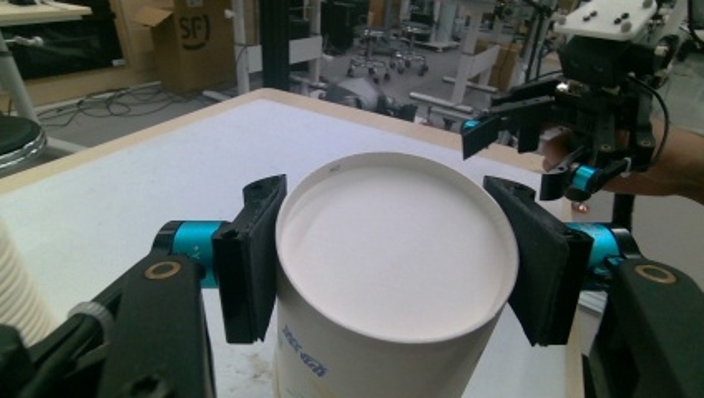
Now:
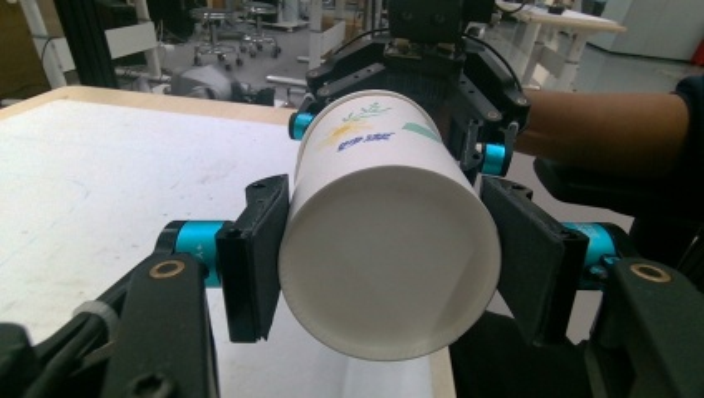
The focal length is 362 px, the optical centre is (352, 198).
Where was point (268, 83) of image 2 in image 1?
[410, 99]
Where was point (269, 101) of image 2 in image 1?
[410, 117]
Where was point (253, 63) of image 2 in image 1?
[399, 79]
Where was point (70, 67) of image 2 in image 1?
[256, 69]
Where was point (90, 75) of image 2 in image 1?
[271, 77]
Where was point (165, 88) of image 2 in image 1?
[320, 94]
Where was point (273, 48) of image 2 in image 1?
[420, 67]
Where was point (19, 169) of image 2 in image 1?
[236, 150]
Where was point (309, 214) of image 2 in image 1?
moved
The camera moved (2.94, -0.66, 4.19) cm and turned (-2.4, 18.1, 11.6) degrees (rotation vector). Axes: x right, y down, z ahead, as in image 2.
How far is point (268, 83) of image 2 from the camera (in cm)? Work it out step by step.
Match in image 1: (410, 99)
Lens distortion: small
Without the rotation = (410, 99) rotated by (2.4, -18.1, -11.6) degrees = (272, 83)
Shift in x = 272 − 268 = 4 px, too small to triangulate
Depth by eye ≈ 265.4 cm
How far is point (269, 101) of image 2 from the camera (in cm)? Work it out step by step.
Match in image 1: (410, 117)
Lens distortion: small
Without the rotation = (410, 117) rotated by (2.4, -18.1, -11.6) degrees = (276, 102)
Shift in x = 276 − 269 = 7 px, too small to triangulate
Depth by eye ≈ 193.5 cm
